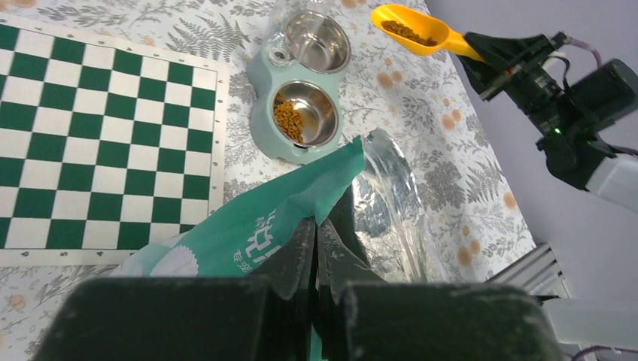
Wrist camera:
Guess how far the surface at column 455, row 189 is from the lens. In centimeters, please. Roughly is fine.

about 70 cm

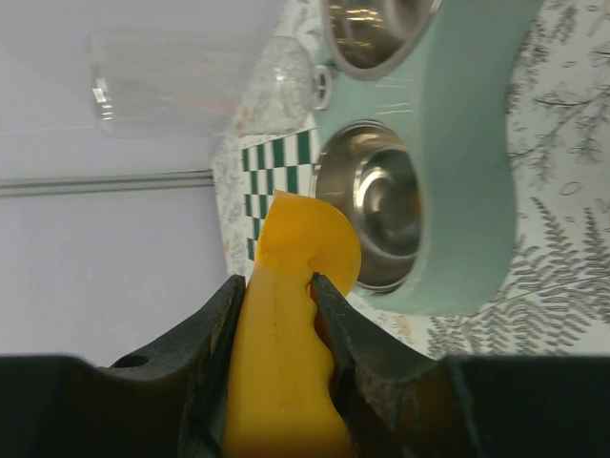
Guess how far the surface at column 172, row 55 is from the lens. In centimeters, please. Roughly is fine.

about 25 cm

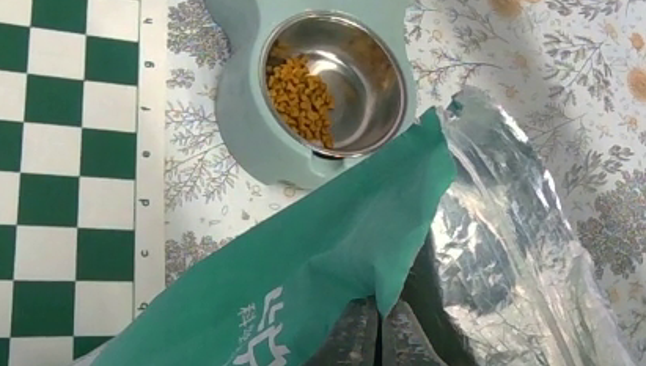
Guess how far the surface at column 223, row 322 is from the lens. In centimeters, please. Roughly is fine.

about 19 cm

